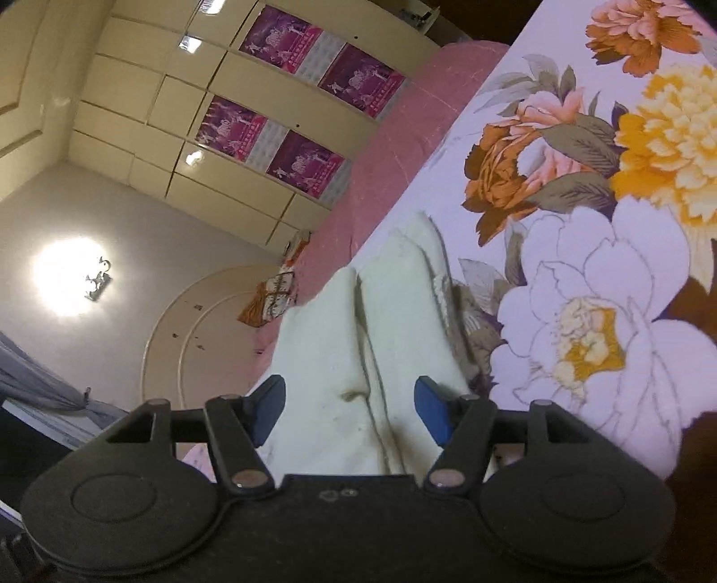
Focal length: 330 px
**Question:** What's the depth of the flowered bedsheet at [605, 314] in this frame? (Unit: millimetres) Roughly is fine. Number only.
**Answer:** 115

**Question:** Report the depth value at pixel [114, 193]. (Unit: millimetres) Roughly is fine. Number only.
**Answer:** 2046

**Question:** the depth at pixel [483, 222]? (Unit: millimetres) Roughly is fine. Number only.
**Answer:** 211

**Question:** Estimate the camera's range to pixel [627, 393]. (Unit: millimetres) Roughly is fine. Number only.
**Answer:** 95

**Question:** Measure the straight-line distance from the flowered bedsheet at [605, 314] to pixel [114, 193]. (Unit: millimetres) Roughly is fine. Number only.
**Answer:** 2934

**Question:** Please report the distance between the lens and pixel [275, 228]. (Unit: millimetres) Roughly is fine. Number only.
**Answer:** 2613

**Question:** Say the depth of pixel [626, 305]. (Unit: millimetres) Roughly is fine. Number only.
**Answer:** 106

